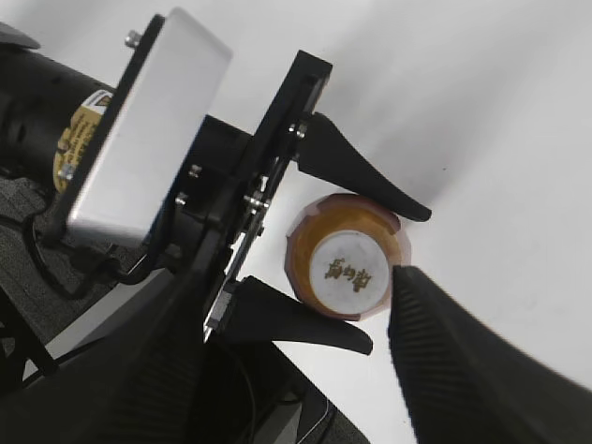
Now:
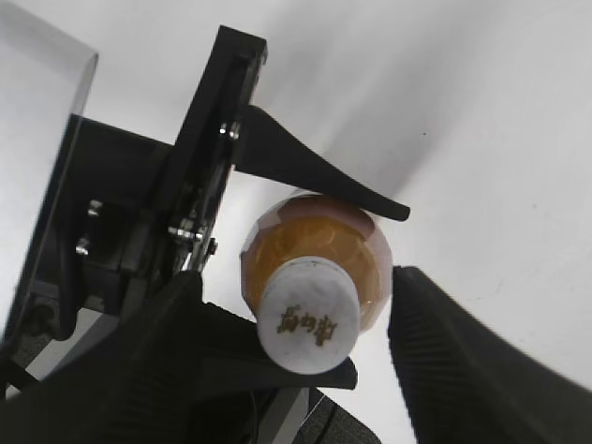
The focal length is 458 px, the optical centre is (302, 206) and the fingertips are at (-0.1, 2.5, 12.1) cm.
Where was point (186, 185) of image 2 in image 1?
[254, 171]
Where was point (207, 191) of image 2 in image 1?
[273, 176]
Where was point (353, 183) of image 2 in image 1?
[389, 184]
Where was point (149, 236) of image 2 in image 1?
[232, 197]
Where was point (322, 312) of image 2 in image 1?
[361, 267]
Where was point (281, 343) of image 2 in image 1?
[326, 286]
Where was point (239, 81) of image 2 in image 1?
[306, 95]
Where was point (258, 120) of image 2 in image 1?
[320, 124]
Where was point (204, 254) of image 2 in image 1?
[258, 229]
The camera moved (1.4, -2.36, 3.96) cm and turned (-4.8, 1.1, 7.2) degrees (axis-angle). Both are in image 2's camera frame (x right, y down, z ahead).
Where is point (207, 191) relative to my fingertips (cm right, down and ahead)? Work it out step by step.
In image 1: (273, 176)
Lens distortion: small
Corrected for the turn = (273, 176) rotated by (4.8, -1.1, -7.2) degrees = (258, 142)
Shift in x = 258 − 207 = 51 px
Pixels from centre = 258 − 302 = -44 px
Depth = (focal length × move right − pixels from centre × move ahead) ÷ shift = (458 × 1.4 − (-44) × 3.96) ÷ 51 = (641.2 − (-174.24)) ÷ 51 = 815.44 ÷ 51 = 16.0 cm
Right of the camera = (x − centre x) × depth ÷ focal length = (207 − 302) × 16.0 ÷ 458 = -3.3 cm
Down from the camera = (y − centre y) × depth ÷ focal length = (191 − 206) × 16.0 ÷ 458 = -0.5 cm
Offset = (right, down, depth) − fingertips = (-3.3, -0.5, 16.0) − (-0.1, 2.5, 12.1) = (-3.2, -3.0, 3.9) cm
Between the fingers? no
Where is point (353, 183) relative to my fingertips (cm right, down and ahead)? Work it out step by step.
In image 1: (389, 184)
Lens distortion: small
Corrected for the turn = (389, 184) rotated by (4.8, -1.1, -7.2) degrees = (375, 135)
Shift in y = 135 − 183 = -48 px
Pixels from centre = 135 − 206 = -71 px
Depth = (focal length × move down − pixels from centre × move ahead) ÷ shift = (458 × (-2.36) − (-71) × 3.96) ÷ (-48) = (-1080.88 − (-281.16)) ÷ (-48) = -799.72 ÷ (-48) = 16.7 cm
Right of the camera = (x − centre x) × depth ÷ focal length = (353 − 302) × 16.7 ÷ 458 = 1.9 cm
Down from the camera = (y − centre y) × depth ÷ focal length = (183 − 206) × 16.7 ÷ 458 = -0.8 cm
Offset = (right, down, depth) − fingertips = (1.9, -0.8, 16.7) − (-0.1, 2.5, 12.1) = (2.0, -3.3, 4.6) cm
Between the fingers? no
